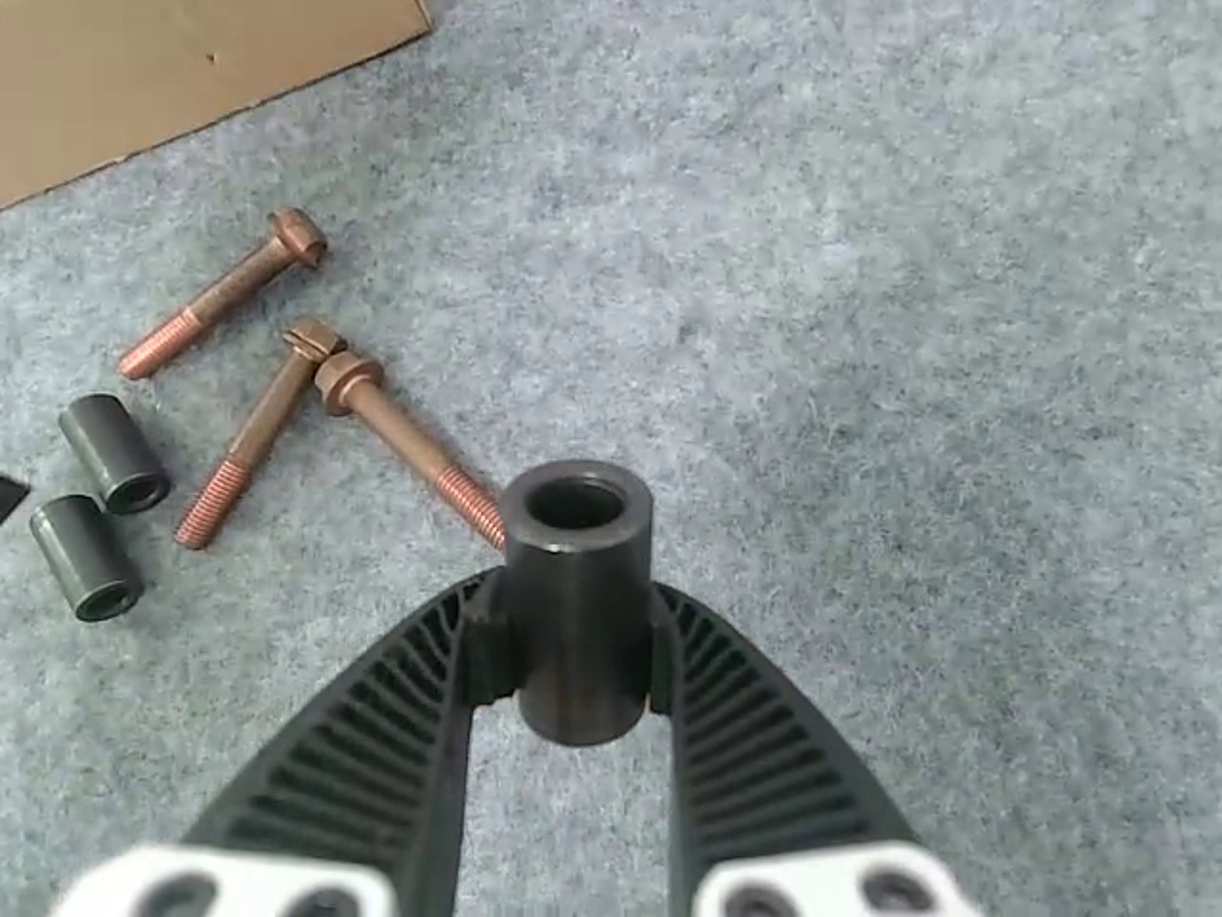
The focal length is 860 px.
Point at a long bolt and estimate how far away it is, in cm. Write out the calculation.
Position in the image: (294, 243)
Edges: (146, 336), (316, 226)
Span in the image = √((316 − 146)² + (336 − 226)²) = 202 px
Real span ≈ 6.3 cm
Distance = focal length × real span ÷ span in the image = 860 × 6.3 ÷ 202 = 26.8 cm
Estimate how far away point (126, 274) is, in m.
0.287
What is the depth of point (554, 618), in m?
0.111
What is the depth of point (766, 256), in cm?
24.9
